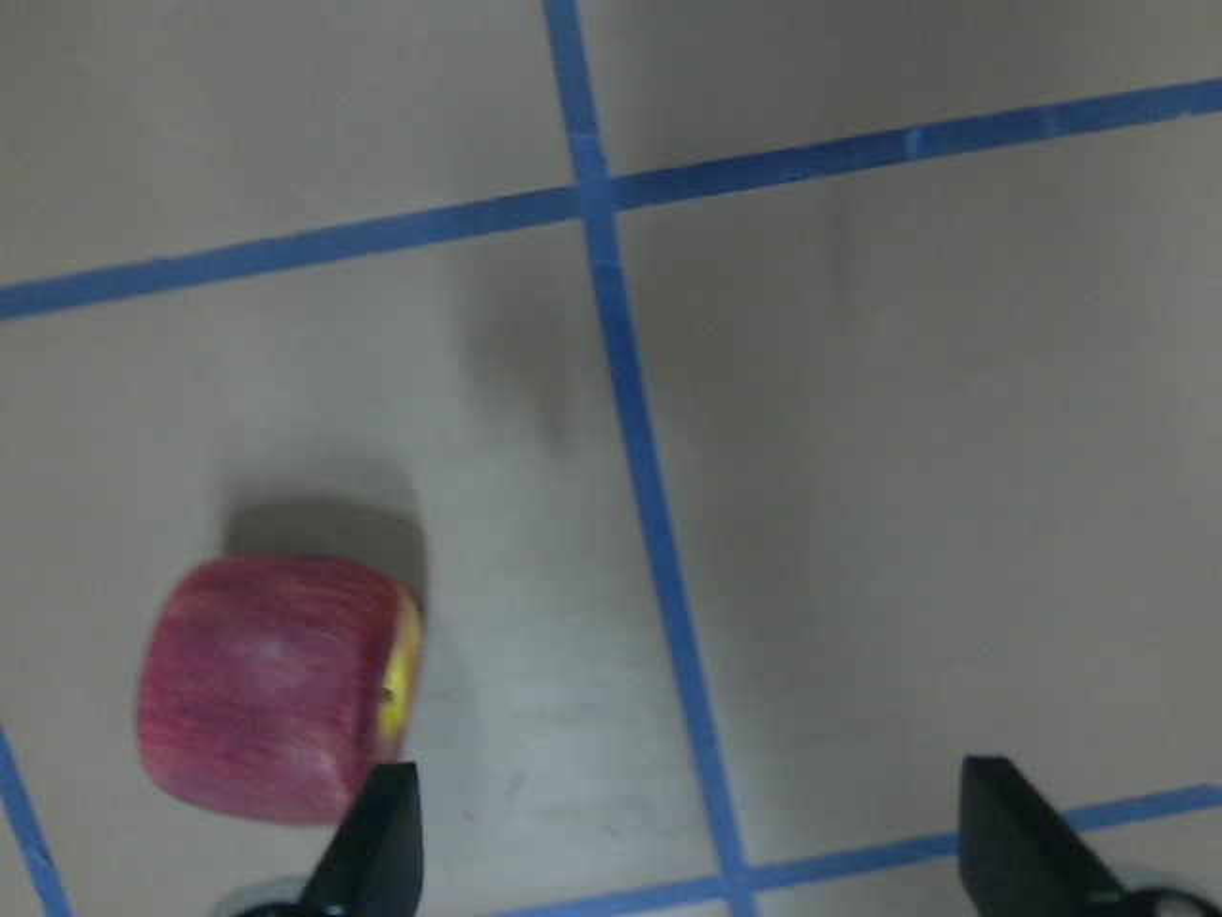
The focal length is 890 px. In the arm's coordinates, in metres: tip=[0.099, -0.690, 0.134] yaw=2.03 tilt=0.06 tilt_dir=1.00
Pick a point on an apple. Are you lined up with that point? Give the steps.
Apple: pixel (277, 682)
Spot straight below the gripper: (643, 567)
Gap right in the picture ≈ -0.102 m
Gap up in the picture ≈ -0.013 m
Picture right, in the arm's axes = (cos(yaw), sin(yaw)) = (cos(2.03), sin(2.03)) = (-0.443, 0.896)
Picture up, in the arm's axes = (-sin(yaw), cos(yaw)) = (-0.896, -0.443)
Move = gap right × picture right + gap up × picture up = -0.102 × (-0.443, 0.896) + (-0.013) × (-0.896, -0.443) = (0.057, -0.086) m
Target = tip + move = (0.099, -0.690) + (0.057, -0.086) = (0.156, -0.776) m
Length of the move = √(0.057² + (-0.086)²) = 0.103 m
Lined up (within 0.02 m)? 0.103 ≥ 0.02, so no
